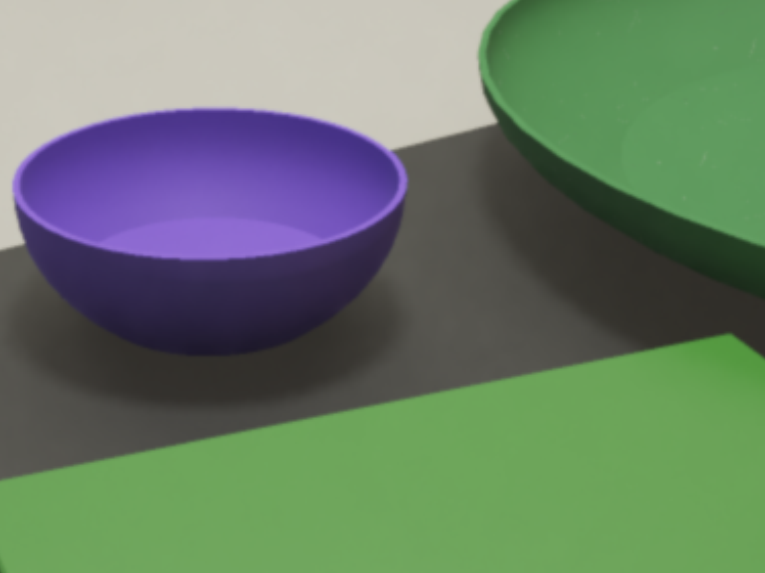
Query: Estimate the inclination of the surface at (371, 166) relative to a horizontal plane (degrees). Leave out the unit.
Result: 83
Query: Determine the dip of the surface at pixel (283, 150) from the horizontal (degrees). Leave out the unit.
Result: 77
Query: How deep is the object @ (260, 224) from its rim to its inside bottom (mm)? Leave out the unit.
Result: 18
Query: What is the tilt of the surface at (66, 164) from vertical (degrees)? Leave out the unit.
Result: 9
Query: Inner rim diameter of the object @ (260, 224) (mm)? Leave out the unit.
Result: 63
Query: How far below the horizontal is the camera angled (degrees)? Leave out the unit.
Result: 26
